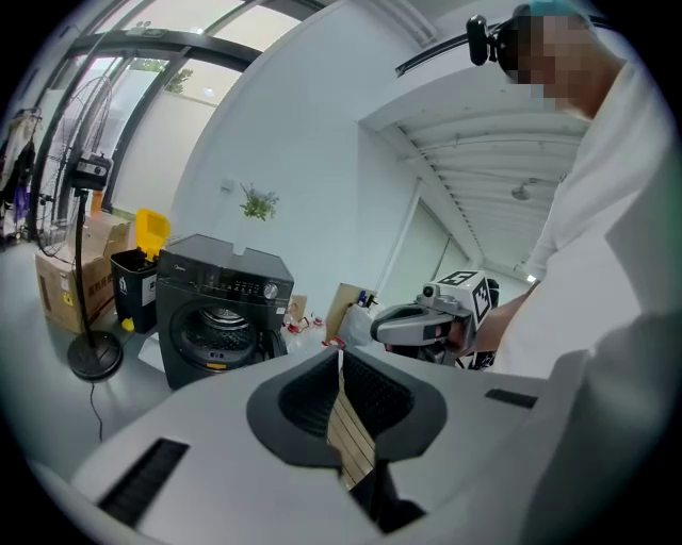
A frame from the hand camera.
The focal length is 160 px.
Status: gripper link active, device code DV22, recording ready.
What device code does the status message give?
The status message gives the device code DV22.
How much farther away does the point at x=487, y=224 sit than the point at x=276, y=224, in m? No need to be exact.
0.9 meters
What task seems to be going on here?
A person seems to be using hand-held grippers to record a demonstration, perhaps of a laundry task, near a washing machine.
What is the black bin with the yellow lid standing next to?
The bin is standing next to the black front-loading washing machine, with cardboard boxes on its other side.
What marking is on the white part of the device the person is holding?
Black and white square tag patterns
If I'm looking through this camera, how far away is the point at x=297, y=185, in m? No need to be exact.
1.2 meters
